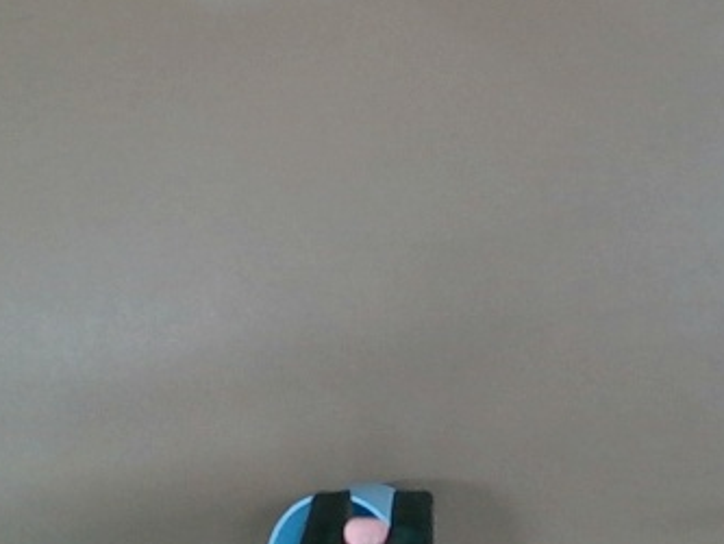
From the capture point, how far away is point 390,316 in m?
0.58

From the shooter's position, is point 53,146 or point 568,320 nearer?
point 568,320

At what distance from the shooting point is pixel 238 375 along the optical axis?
60.4 centimetres

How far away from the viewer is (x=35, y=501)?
639mm

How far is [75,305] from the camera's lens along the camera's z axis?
64.6 centimetres

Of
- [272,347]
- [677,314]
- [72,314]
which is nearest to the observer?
[677,314]

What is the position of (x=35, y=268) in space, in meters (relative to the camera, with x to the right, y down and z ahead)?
(-0.246, -0.003, 0.659)

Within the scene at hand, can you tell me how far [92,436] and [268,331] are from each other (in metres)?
0.15

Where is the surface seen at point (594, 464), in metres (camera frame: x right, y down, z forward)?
(0.148, 0.122, 0.529)

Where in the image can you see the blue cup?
(288,542)

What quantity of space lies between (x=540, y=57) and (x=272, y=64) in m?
0.20

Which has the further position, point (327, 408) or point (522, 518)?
point (327, 408)

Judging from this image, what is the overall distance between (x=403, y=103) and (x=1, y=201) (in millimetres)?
327

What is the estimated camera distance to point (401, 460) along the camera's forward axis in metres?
0.56

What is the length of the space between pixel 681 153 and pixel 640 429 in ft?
0.59

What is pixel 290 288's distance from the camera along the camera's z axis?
0.60 m

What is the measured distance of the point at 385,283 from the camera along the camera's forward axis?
579mm

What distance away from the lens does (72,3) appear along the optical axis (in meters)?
0.67
